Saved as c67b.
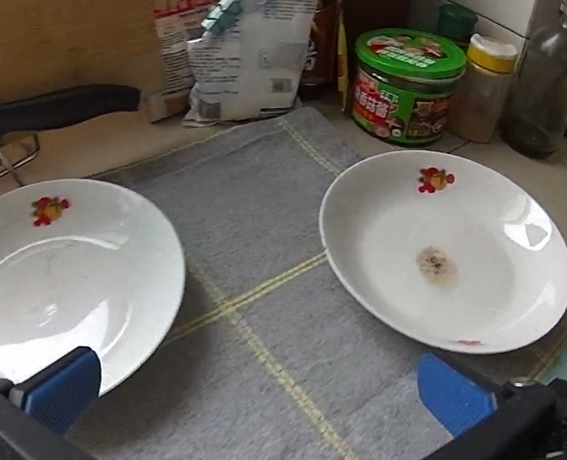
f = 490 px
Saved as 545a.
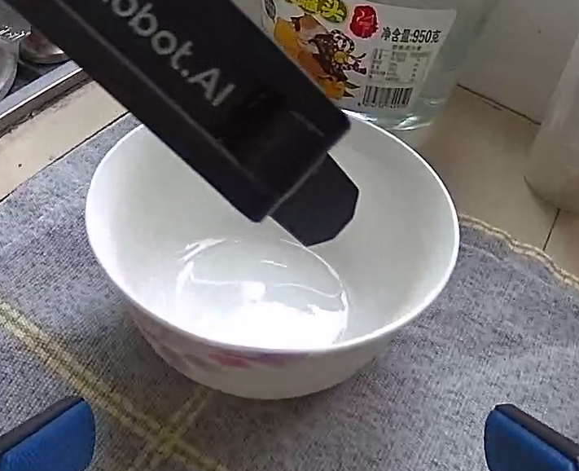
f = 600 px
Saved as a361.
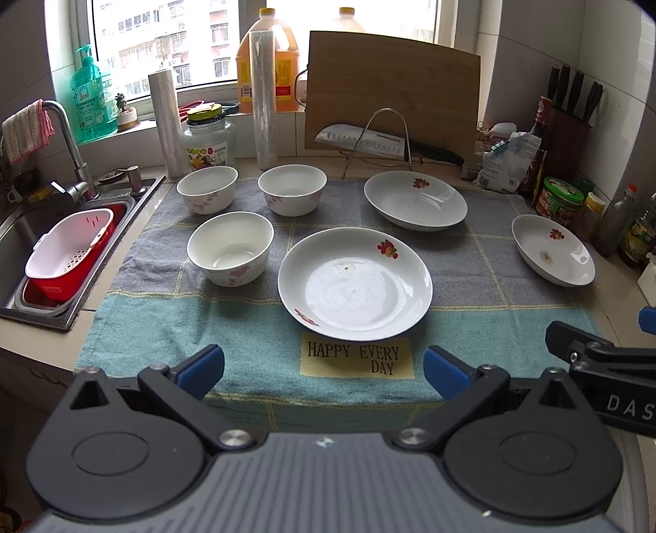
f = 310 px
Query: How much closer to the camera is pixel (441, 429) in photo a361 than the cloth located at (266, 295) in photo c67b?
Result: 0.247 metres.
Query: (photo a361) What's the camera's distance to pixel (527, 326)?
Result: 0.340 metres.
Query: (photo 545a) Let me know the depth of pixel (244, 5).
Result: 0.323 metres.
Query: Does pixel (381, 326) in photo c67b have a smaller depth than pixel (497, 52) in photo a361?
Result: Yes.
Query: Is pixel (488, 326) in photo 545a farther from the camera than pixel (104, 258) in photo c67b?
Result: No.
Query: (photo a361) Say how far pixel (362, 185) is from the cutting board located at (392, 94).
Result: 0.196 metres.
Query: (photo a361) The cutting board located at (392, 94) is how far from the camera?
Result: 0.511 metres.
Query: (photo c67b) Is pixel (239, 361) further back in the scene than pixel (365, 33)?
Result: No.
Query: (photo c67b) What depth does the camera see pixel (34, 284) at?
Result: 0.291 metres.
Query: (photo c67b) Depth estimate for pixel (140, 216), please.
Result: 0.313 metres.
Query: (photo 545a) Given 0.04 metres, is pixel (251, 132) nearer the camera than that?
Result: No.
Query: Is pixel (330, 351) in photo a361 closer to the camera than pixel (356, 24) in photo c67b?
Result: Yes.
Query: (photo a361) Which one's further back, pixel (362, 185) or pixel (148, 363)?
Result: Pixel (362, 185).
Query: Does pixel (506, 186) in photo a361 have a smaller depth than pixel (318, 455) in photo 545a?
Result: No.
